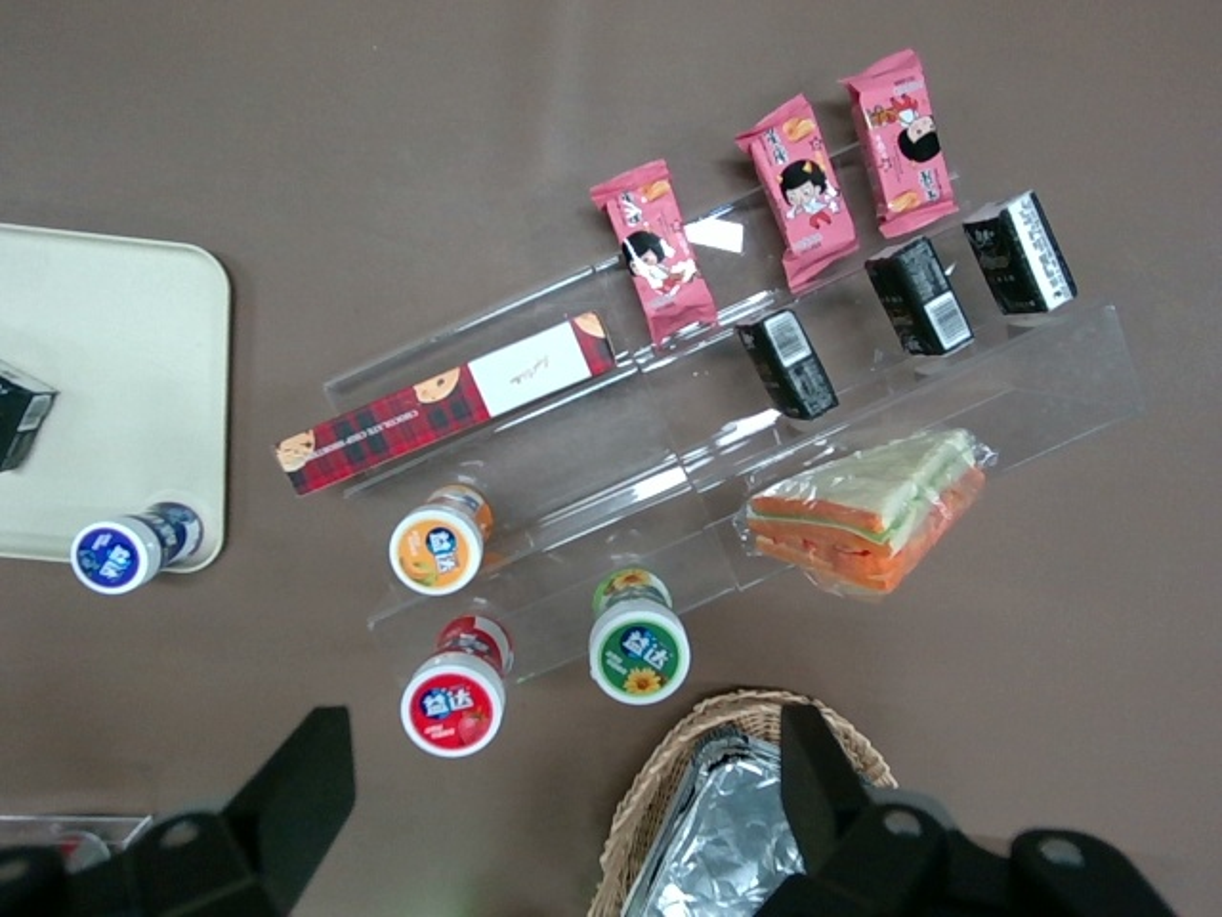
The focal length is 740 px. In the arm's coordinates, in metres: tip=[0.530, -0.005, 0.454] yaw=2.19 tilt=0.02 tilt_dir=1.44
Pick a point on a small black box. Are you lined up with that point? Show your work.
Small black box: pixel (787, 363)
Where the gripper would land: (602, 445)
Gap right in the image: about 0.120 m
Gap up in the image: about 0.067 m
Image right, in the arm's axes = (cos(yaw), sin(yaw)) = (cos(2.19), sin(2.19)) = (-0.580, 0.814)
Image up, in the arm's axes = (-sin(yaw), cos(yaw)) = (-0.814, -0.580)
Move = gap right * image right + gap up * image up = 0.120 * (-0.580, 0.814) + 0.067 * (-0.814, -0.580) = (-0.124, 0.059) m
Goal = tip + move = (0.530, -0.005) + (-0.124, 0.059) = (0.406, 0.054) m
Length of the move = sqrt((-0.124)^2 + 0.059^2) = 0.137 m
Lined up (within 0.02 m)? 0.137 >= 0.02, so no
